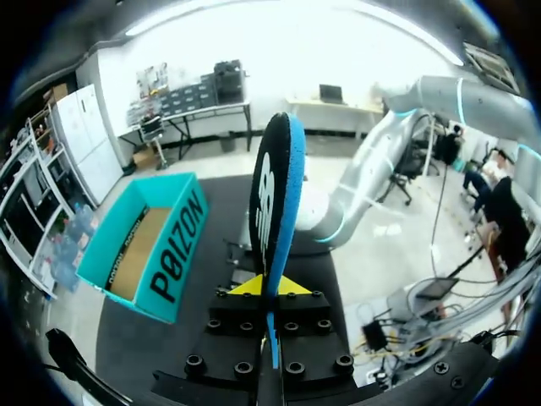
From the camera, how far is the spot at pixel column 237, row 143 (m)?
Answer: 2.782 m
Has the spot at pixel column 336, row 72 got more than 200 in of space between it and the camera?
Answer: no
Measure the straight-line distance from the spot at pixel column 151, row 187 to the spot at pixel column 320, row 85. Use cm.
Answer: 245.5 cm
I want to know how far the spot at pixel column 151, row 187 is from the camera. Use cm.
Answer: 53.4 cm
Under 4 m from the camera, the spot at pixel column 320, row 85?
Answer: yes
